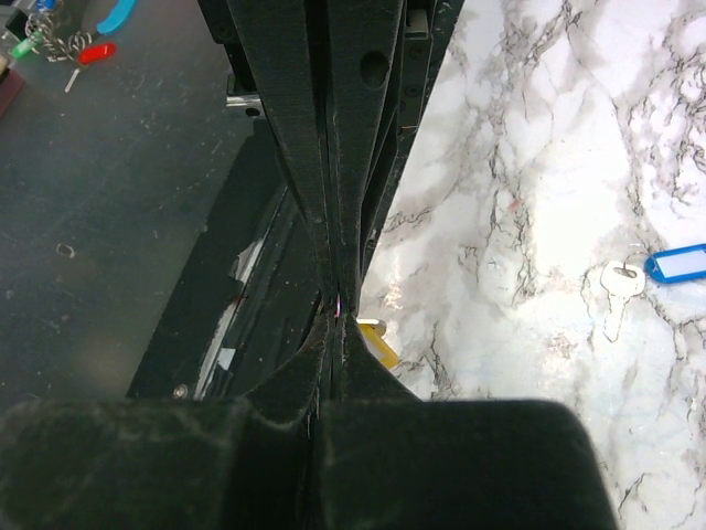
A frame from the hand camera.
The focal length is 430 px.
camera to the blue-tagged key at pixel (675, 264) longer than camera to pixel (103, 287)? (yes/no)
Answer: no
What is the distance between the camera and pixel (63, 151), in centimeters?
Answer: 45.7 centimeters, roughly.
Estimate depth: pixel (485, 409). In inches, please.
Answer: Somewhere near 1.3 inches.
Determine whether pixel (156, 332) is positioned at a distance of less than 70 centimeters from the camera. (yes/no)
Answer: yes
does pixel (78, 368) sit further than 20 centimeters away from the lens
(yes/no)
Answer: yes
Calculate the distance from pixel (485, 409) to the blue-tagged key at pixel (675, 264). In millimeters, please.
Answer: It's about 311 millimeters.
